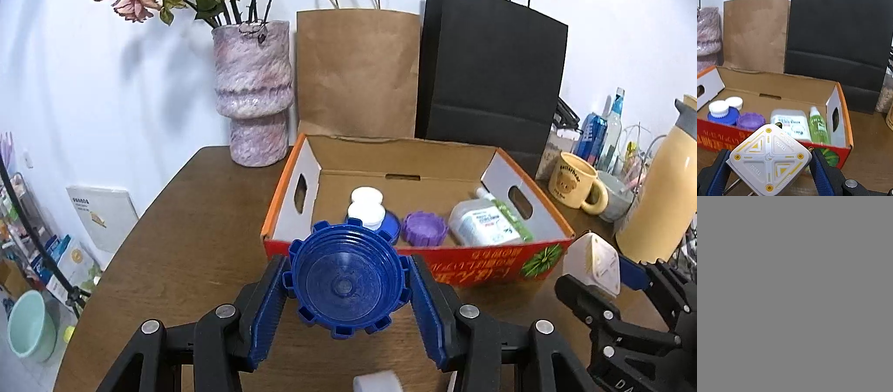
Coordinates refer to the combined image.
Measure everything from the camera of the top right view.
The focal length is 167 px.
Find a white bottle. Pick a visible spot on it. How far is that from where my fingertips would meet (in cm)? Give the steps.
Where the fingertips would meet: pixel (772, 153), depth ≈ 12.9 cm
White bottle: pixel (789, 124), depth ≈ 26.0 cm
Forward = object depth - fingertip depth = 26.0 - 12.9 = 13.1 cm
Right of the fingertips ≈ 2.9 cm
Down from the fingertips ≈ -1.0 cm
Total distance = √(forward² + right² + down²) = √(13.1² + 2.9² + (-1.0)²) = 13.5 cm
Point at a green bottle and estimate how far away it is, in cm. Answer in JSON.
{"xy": [818, 126], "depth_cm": 28.0}
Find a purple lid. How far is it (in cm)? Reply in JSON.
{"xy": [750, 120], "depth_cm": 30.2}
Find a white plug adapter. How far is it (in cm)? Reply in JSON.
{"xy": [771, 163], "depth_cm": 9.4}
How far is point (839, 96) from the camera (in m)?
0.314
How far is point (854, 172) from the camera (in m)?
0.228
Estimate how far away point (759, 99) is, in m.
0.417
